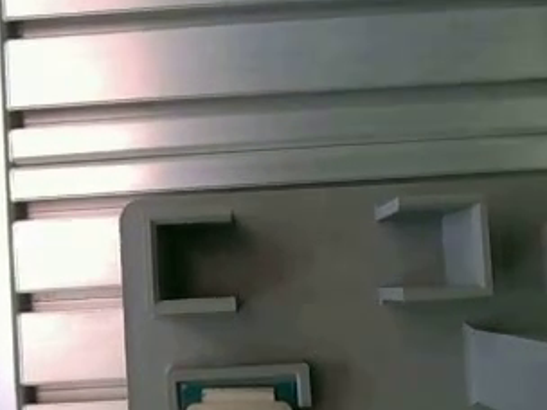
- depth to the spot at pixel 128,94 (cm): 31.0
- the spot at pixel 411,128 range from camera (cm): 31.6
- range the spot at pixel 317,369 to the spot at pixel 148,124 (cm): 12.7
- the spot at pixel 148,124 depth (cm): 31.0
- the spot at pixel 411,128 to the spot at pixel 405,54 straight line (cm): 3.2
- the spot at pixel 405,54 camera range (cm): 31.8
